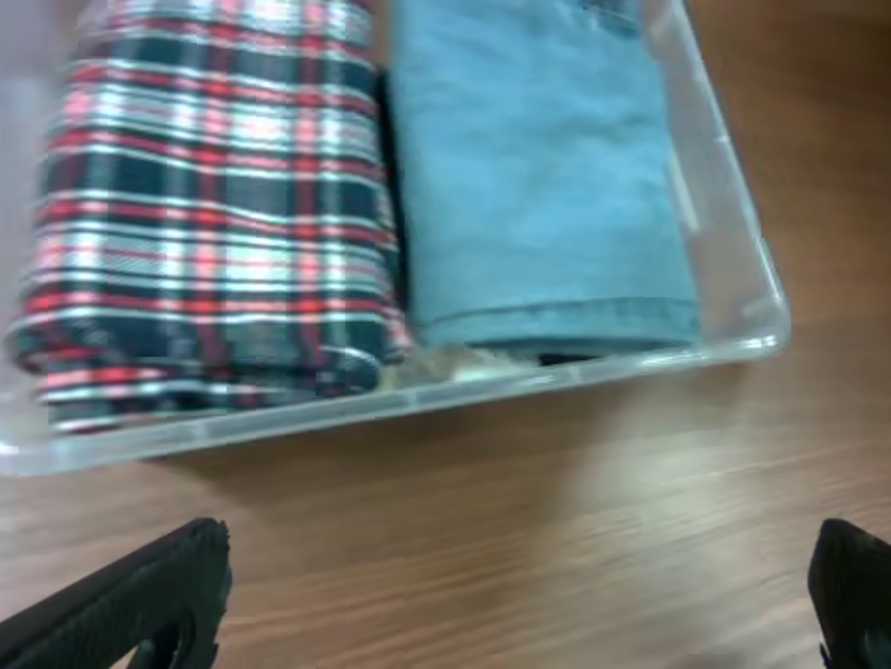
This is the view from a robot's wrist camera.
Along the gripper's pointing direction, how far is the fingertip plane from the container at (6, 36)?

22.8 cm

Across and up/down, how far is the container at (6, 36) from where the TCP is pointing?

23.2 cm left, 7.5 cm up

What's the approach distance from the fingertips to the plaid garment at (208, 305)?

14.9 cm

